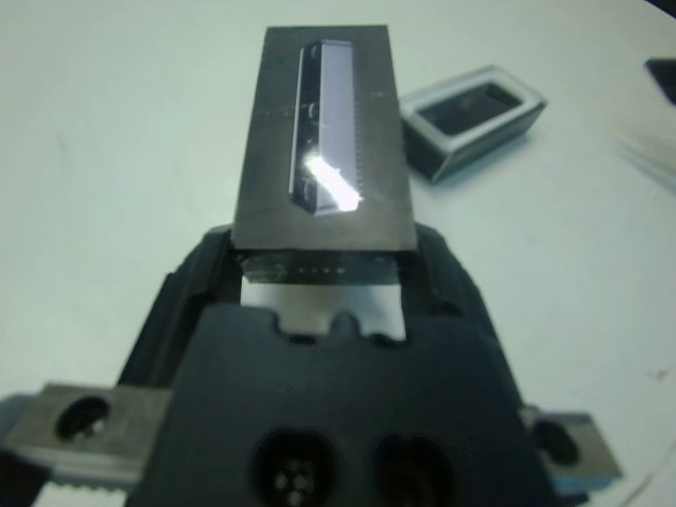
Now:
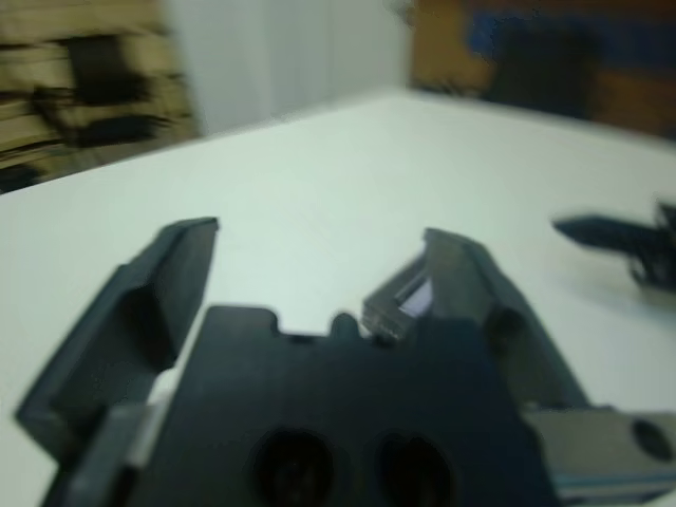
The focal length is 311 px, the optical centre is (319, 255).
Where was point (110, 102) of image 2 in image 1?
out of view
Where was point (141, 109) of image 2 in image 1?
out of view
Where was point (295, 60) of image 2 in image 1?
out of view
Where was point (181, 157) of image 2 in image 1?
out of view
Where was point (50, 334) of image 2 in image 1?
out of view
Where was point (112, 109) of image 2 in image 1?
out of view
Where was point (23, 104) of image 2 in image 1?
out of view
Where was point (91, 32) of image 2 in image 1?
out of view
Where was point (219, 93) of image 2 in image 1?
out of view
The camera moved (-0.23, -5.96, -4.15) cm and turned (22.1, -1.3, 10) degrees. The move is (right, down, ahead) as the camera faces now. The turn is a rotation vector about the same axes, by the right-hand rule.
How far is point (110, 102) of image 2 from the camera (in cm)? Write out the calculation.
Match in image 1: out of view, so can't triangulate
Estimated depth ≈ 206.7 cm
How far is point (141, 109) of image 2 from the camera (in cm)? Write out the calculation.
Match in image 1: out of view, so can't triangulate
Estimated depth ≈ 221.2 cm
